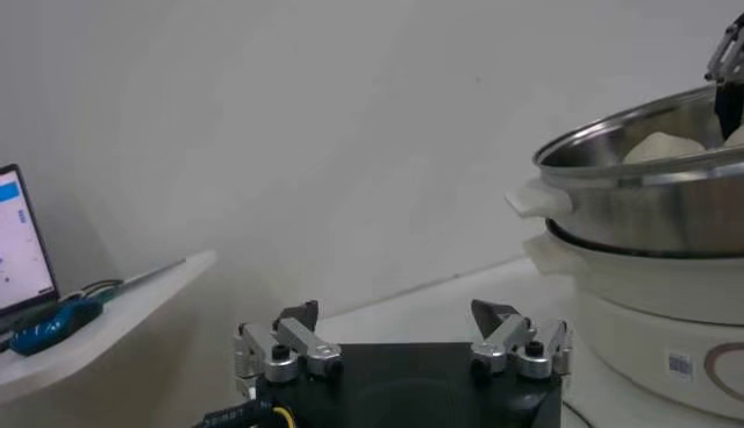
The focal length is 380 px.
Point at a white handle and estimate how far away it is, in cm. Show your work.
Pixel: (536, 199)
Edges: (506, 199), (568, 196)
Apparent span = √((568 - 506)² + (199 - 196)²) = 62 px
Physical span ≈ 6.0 cm
Distance = focal length · physical span / apparent span = 380 · 6.0 / 62 = 36.8 cm
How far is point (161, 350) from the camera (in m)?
0.764
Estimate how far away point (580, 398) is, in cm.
35.9
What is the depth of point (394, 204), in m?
0.684
